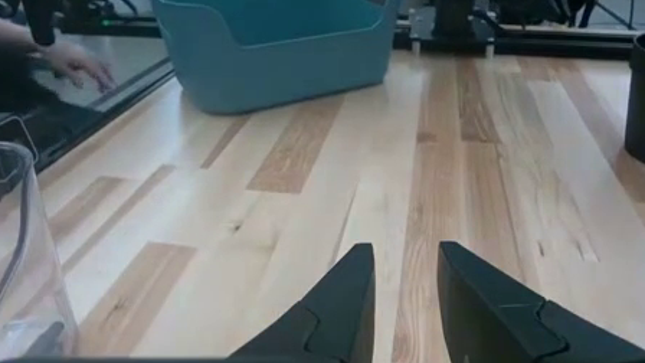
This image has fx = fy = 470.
[request] Of pixel (114, 306) and pixel (592, 336), which lies nearer to the camera?
[reply] Pixel (592, 336)
[request] Depth estimate for pixel (323, 257), please. No need to be exact.
[reply] 318 millimeters
[request] What depth would a depth sensor at the camera report for pixel (101, 107)? No need to be exact.
[reply] 541 millimeters
[request] Pixel (353, 198) vs pixel (157, 304): how much deeper into the scene is the first? No need to be exact.
[reply] 85 millimeters
[request] What's the spatial distance between pixel (157, 304) and pixel (592, 336)? No need to be exact.
[reply] 271 millimeters
